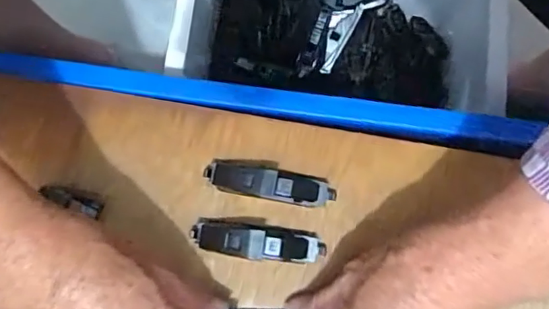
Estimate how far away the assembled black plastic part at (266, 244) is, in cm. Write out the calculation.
Endpoints: (190, 235), (325, 246)
Actual span ≈ 8.4 cm
Span in pixels = √((325 - 190)² + (246 - 235)²) = 135 px
Focal length ≈ 520 px
Distance = focal length × actual span / span in pixels = 520 × 8.4 / 135 = 32.4 cm
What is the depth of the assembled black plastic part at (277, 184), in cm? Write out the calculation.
Endpoints: (204, 170), (336, 194)
Actual span ≈ 8.5 cm
Span in pixels = √((336 - 204)² + (194 - 170)²) = 134 px
Distance = focal length × actual span / span in pixels = 520 × 8.5 / 134 = 33.0 cm
